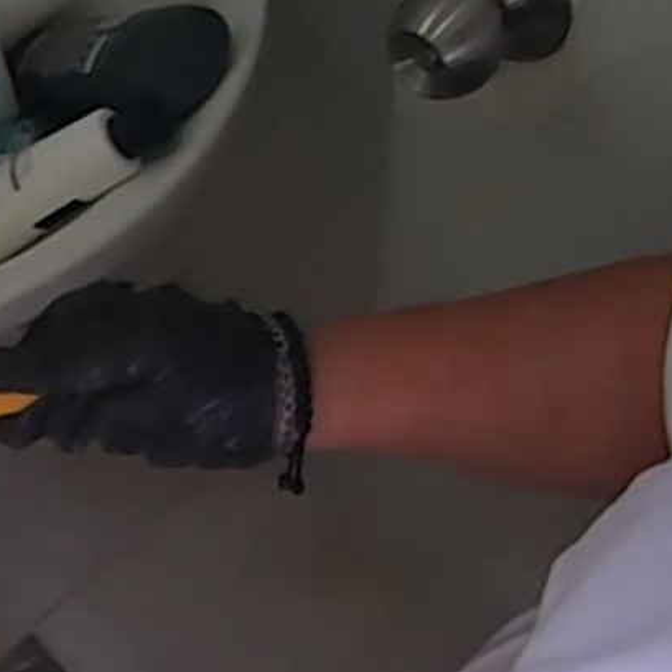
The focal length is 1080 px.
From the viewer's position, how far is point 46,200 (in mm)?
572

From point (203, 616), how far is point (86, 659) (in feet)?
0.469

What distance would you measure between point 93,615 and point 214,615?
5.62 inches

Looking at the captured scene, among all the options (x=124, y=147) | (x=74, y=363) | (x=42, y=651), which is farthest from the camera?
(x=42, y=651)

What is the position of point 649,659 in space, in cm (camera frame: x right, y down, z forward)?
(7.5, 7.7, 27.0)

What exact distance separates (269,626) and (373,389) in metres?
0.960

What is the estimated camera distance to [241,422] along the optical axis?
0.415 m

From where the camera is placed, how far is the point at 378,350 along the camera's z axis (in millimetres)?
431

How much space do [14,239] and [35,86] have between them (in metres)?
0.122

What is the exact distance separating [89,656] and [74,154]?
0.875m

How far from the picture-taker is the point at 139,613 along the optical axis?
1293 mm

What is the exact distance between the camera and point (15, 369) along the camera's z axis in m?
0.402

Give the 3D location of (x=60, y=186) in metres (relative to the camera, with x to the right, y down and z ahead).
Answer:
(-0.147, -0.079, 0.567)

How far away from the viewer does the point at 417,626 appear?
4.371ft

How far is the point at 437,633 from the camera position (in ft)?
4.378

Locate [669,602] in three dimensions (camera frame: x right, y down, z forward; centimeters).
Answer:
(8.3, 6.6, 28.0)

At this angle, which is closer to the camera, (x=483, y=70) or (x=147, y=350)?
(x=147, y=350)

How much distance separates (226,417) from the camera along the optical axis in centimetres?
41.2

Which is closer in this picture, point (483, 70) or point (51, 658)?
point (483, 70)

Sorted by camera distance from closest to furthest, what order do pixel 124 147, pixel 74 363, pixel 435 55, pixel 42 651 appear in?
pixel 74 363, pixel 435 55, pixel 124 147, pixel 42 651

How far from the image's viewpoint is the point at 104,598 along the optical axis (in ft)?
4.205

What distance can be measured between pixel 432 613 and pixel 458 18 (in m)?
0.981
